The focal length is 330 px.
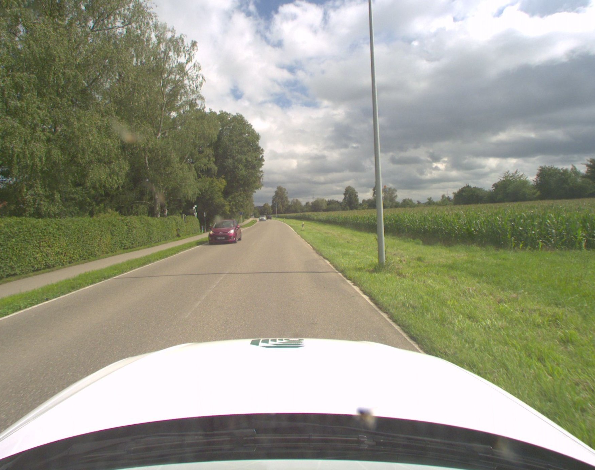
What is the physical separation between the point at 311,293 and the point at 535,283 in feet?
15.2

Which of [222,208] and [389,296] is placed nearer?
[389,296]

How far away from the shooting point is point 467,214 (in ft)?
59.2

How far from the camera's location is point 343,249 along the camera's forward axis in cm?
1472

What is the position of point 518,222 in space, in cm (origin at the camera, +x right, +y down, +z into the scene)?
(926, -56, 1460)

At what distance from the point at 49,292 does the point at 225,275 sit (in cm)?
386

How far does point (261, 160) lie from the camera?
6239 cm

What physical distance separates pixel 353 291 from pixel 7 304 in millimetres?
6598

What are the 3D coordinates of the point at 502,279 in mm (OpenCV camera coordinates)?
(4415, 935, 7571)

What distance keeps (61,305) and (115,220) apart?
1765cm

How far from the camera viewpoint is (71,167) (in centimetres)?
1638

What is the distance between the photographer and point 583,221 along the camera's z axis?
14928mm

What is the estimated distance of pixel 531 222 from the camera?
1491 centimetres

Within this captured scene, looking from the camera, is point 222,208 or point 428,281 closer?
point 428,281

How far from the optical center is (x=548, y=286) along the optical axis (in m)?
6.90

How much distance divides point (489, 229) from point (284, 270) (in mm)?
11027

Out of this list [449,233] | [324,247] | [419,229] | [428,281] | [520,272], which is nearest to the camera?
[428,281]

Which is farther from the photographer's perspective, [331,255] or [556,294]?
[331,255]

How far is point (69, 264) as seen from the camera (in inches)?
604

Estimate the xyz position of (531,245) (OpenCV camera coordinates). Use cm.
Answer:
(1002, 42, 1506)

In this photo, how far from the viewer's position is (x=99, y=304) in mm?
5899

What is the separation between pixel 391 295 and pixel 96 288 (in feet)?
21.5

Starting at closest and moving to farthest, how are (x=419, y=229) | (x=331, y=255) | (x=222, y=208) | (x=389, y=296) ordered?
(x=389, y=296) < (x=331, y=255) < (x=419, y=229) < (x=222, y=208)
